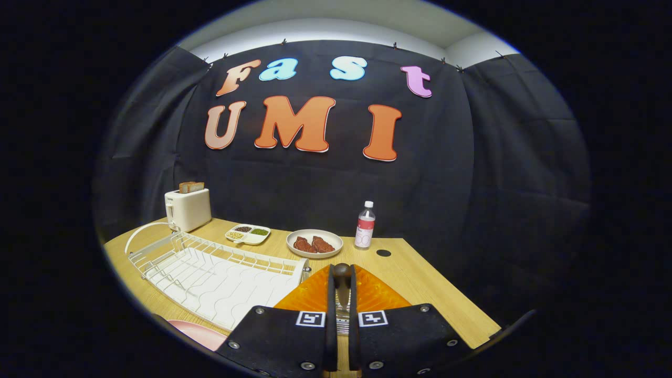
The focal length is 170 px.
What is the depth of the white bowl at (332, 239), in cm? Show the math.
Physical span ≈ 18.3 cm
Edge pixels: (287, 241), (342, 246)
Apparent span = √((342 − 287)² + (246 − 241)²) = 55 px
Depth = focal length × physical span / apparent span = 170 × 18.3 / 55 = 56.6 cm
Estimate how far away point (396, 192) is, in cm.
72.4
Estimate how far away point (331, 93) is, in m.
0.644
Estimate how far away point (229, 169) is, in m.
0.672
